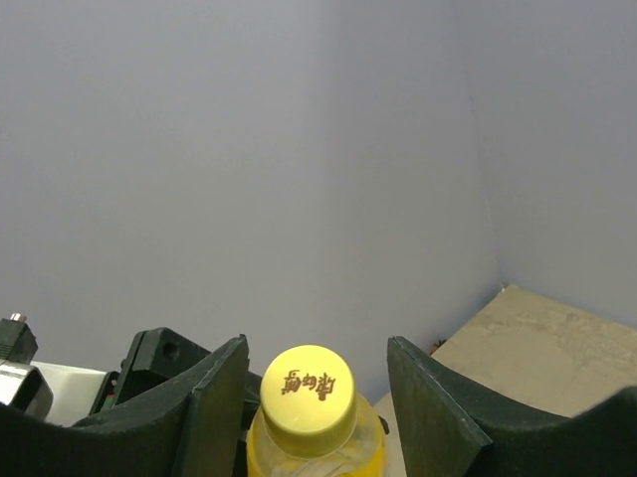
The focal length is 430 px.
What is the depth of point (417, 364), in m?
0.107
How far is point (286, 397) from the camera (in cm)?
11.3
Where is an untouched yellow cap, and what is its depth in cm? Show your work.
Location: (309, 382)
Edge pixels: (263, 412), (354, 390)
Apparent size = sqrt((354 - 263)**2 + (412 - 390)**2) = 94 px
True size ~ 2.5 cm
Distance from the camera = focal length * true size / apparent size = 430 * 2.5 / 94 = 11.4 cm
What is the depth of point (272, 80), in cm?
57.9
